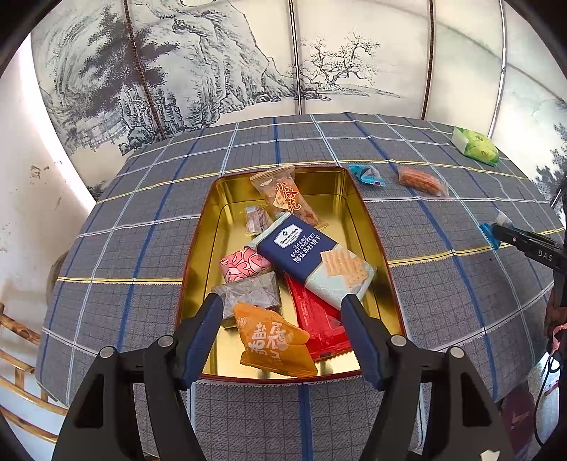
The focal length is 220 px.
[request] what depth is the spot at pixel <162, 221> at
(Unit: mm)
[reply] 304 mm.
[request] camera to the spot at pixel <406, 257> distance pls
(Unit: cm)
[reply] 22.6 cm.
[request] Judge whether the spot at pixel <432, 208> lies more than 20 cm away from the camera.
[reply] Yep.
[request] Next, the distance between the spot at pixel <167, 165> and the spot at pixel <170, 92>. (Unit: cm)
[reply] 33.0 cm.
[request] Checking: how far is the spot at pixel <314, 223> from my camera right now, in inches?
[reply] 9.6 in.
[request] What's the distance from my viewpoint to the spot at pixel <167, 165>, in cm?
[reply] 42.8 cm.
